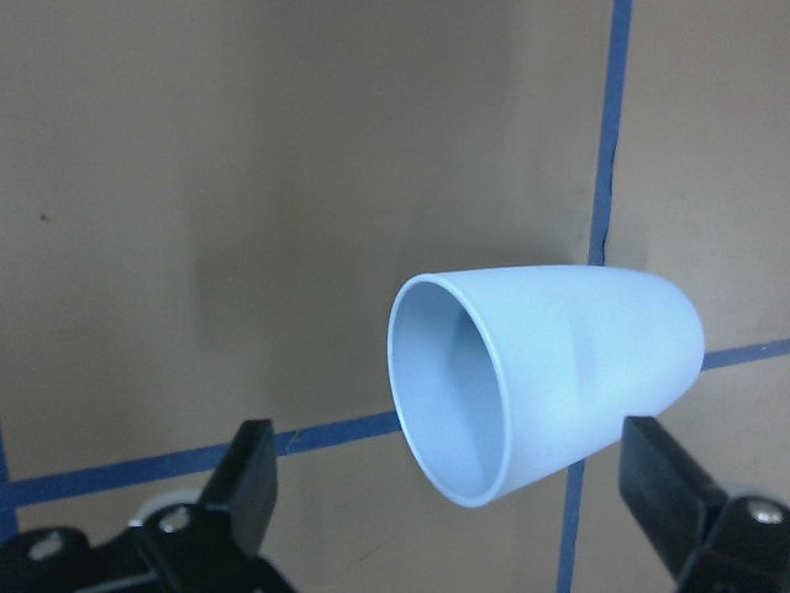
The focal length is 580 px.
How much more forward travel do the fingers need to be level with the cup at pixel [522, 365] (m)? 0.012 m
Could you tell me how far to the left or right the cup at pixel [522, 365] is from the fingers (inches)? 0.9 in to the right
